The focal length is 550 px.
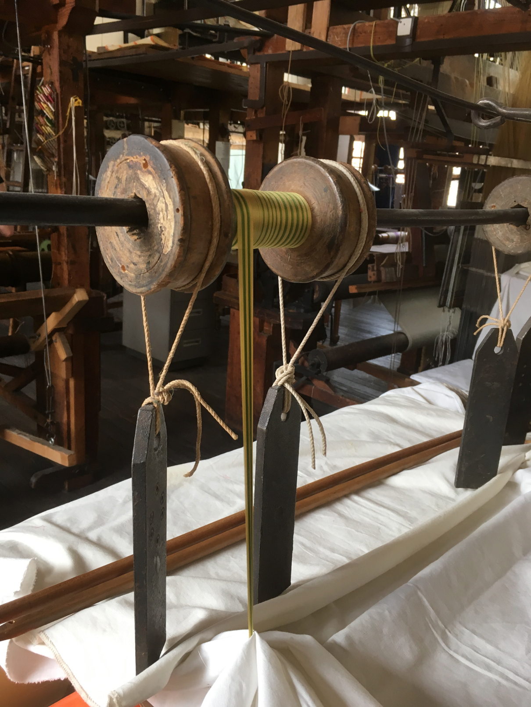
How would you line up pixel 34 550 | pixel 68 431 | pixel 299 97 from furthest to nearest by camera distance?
pixel 299 97 > pixel 68 431 > pixel 34 550

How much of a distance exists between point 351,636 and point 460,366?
1.69m

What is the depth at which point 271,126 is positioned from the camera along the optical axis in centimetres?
262

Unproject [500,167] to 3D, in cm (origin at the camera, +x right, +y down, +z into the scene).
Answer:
(112, -89, 263)

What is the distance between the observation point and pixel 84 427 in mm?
2688

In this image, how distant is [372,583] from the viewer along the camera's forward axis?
3.05ft

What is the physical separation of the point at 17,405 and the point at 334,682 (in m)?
2.53

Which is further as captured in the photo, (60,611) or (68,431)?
(68,431)

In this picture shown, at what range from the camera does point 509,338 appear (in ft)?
3.75

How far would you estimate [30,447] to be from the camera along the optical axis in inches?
100

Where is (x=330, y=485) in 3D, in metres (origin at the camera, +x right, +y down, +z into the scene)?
(0.13, 0.27, 1.14)

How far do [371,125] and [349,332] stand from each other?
7.71 feet

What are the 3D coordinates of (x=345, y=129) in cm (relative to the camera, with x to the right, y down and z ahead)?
(55, -154, 377)

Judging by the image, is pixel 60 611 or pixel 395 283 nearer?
pixel 60 611

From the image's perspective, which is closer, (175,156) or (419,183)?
(175,156)

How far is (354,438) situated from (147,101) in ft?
13.3

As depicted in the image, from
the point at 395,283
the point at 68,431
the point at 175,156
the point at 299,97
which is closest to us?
the point at 175,156

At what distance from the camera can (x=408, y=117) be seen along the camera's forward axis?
3.24m

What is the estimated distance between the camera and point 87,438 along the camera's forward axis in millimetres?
2766

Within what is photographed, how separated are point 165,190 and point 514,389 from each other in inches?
43.3

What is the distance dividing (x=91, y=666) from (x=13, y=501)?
2.13 metres

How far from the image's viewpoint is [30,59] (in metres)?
2.54

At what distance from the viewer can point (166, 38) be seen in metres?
3.22
